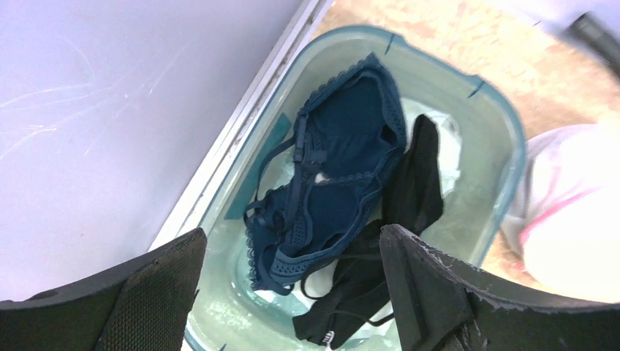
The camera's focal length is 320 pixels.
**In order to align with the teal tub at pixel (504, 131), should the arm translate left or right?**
right

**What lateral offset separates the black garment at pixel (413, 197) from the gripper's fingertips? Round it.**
9cm to the right

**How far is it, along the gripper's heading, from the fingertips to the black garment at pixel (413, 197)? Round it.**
9cm

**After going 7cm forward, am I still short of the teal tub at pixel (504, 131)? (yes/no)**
yes

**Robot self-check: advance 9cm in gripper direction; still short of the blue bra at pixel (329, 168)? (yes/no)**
yes

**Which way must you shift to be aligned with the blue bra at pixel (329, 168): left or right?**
right

